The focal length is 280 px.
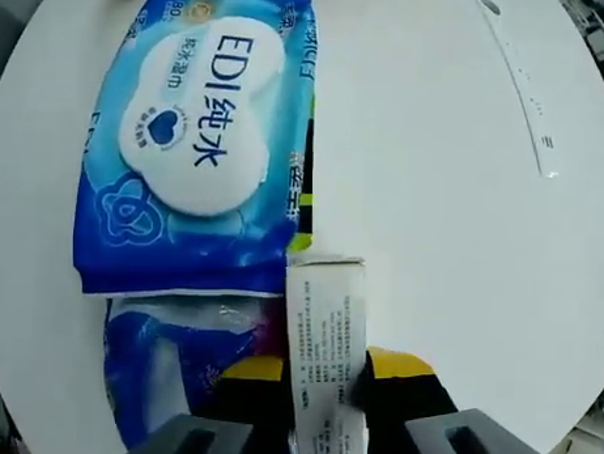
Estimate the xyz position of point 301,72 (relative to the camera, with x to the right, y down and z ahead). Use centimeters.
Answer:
(-0.2, -7.6, 12.0)

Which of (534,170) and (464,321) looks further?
(534,170)

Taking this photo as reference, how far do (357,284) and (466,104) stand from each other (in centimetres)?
18.9

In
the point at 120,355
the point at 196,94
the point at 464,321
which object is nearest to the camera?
the point at 120,355

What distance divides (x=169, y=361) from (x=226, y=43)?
14.6cm

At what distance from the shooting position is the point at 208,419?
59 mm

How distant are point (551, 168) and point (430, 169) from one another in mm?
179

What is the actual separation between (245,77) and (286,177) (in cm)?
5.4

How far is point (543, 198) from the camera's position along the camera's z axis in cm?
19.1

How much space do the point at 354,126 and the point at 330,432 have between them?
0.16 meters

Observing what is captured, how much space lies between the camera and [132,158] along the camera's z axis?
102mm

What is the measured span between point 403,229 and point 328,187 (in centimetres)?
5.3

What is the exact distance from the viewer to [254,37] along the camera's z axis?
0.12 meters

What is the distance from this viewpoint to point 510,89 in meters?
0.20

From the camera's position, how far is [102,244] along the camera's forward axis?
3.77 inches

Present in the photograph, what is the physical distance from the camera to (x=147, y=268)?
100 mm

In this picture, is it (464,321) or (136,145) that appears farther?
(464,321)

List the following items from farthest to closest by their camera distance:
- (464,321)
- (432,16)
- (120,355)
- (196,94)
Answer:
(432,16) → (464,321) → (196,94) → (120,355)

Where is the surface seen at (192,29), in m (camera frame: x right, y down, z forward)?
(-0.061, -0.105, 0.111)

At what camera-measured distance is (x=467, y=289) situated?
16.8cm

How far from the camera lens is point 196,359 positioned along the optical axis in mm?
91

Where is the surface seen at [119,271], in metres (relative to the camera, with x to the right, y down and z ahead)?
(-0.077, 0.018, 0.097)
